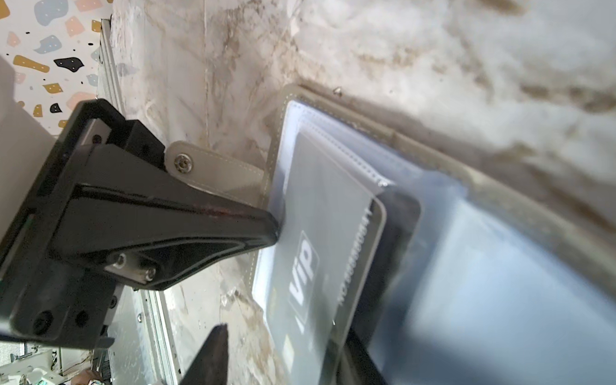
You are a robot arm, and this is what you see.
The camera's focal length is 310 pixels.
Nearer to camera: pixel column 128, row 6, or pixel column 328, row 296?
pixel column 328, row 296

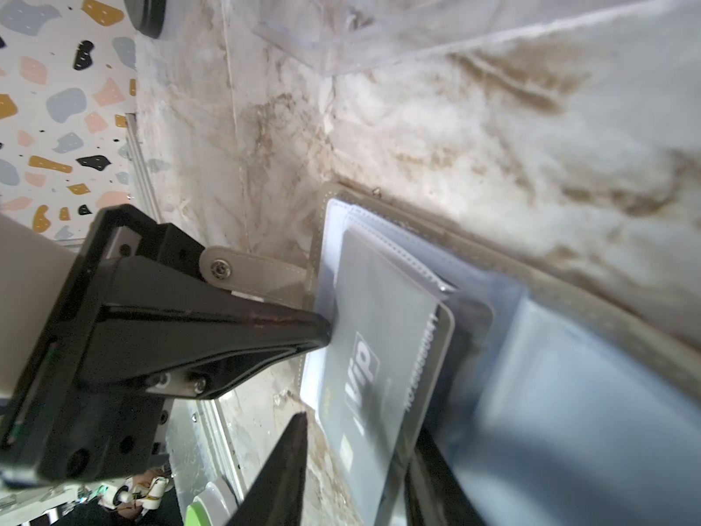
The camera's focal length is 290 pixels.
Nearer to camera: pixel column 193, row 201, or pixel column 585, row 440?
pixel column 585, row 440

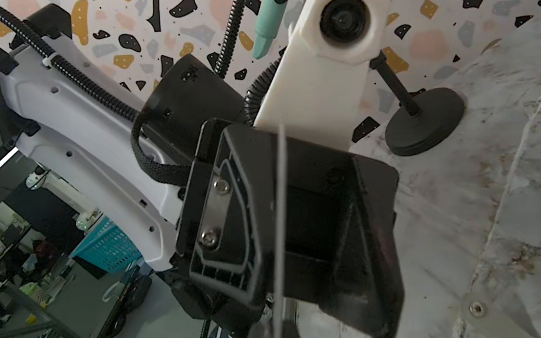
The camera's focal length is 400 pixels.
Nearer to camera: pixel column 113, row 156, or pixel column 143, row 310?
pixel column 113, row 156

